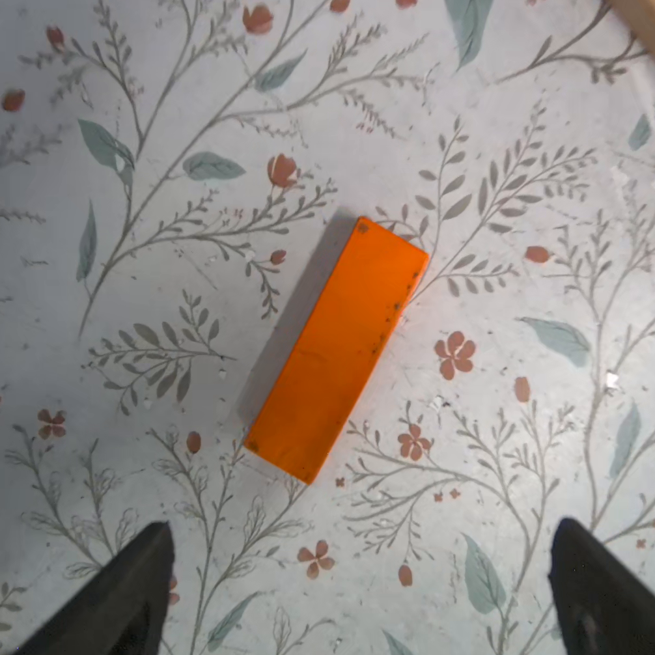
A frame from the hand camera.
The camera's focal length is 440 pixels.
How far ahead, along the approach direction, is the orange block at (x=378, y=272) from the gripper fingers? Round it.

8 cm along the approach axis.

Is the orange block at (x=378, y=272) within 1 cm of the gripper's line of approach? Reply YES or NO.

NO

